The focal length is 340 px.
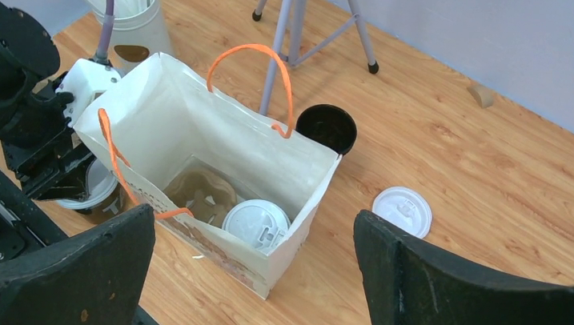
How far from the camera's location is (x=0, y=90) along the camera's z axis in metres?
0.266

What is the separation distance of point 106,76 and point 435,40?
0.622m

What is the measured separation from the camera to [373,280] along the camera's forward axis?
119 millimetres

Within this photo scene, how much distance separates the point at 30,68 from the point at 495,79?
2.455 feet

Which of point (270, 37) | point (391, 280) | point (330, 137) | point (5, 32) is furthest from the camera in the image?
point (270, 37)

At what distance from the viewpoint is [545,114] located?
0.677m

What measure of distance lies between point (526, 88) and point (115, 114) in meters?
0.704

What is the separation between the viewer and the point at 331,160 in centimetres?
30.8

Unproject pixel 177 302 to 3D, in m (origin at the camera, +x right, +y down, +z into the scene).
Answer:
(-0.158, 0.201, 0.480)

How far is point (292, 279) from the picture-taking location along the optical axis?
1.664ft

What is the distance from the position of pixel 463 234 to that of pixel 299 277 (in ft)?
0.898

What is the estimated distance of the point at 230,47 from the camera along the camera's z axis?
708mm

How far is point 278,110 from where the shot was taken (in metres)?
0.645

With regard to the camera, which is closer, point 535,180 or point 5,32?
point 5,32

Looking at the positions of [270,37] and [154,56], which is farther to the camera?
[270,37]

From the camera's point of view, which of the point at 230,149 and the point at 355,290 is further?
the point at 355,290

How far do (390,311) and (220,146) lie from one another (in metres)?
0.360

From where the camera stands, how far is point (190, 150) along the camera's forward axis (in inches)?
19.45

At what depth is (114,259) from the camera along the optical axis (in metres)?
0.106

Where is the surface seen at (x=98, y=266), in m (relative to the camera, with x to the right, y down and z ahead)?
(-0.055, 0.030, 0.096)

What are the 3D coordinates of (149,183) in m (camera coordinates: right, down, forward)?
(-0.115, 0.018, 0.280)

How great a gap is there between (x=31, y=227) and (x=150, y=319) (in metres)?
0.247

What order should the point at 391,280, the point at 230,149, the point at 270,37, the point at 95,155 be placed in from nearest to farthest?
the point at 391,280, the point at 95,155, the point at 230,149, the point at 270,37
